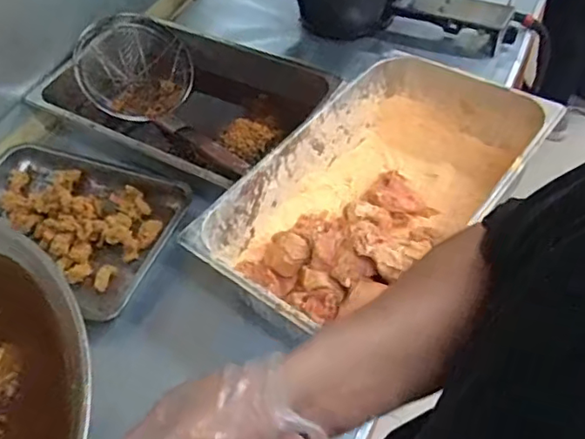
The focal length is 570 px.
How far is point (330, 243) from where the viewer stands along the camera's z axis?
849mm

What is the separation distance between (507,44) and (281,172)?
2.011 ft

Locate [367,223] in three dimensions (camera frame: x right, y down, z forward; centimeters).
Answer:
(11.4, 0.6, 86.9)

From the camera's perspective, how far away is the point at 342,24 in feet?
4.210

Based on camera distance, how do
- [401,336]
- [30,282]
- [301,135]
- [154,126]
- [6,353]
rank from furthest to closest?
[154,126]
[301,135]
[30,282]
[6,353]
[401,336]

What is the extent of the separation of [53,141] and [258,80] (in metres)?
0.427

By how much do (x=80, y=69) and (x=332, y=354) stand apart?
961 mm

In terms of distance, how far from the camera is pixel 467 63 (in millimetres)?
1241

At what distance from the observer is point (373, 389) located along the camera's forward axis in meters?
0.367

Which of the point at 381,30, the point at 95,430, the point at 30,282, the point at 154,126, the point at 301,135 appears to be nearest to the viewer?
the point at 30,282

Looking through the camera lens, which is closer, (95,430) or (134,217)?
(95,430)

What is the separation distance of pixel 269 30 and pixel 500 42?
0.547 meters

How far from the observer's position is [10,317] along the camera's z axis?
0.577m

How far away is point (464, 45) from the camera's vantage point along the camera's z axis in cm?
124.2

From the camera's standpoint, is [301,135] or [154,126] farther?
[154,126]

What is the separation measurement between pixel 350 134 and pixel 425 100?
14.6 centimetres

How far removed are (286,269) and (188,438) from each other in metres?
0.545

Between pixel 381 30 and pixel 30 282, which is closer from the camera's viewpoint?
pixel 30 282

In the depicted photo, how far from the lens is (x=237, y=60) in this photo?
3.867 feet

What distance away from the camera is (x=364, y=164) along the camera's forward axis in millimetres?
1034

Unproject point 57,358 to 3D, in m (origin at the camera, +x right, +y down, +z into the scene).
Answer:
(-0.227, 0.134, 0.554)

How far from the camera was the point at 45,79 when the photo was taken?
1.100 m

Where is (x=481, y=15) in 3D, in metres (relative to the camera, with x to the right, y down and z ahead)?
(0.394, -0.424, 1.194)
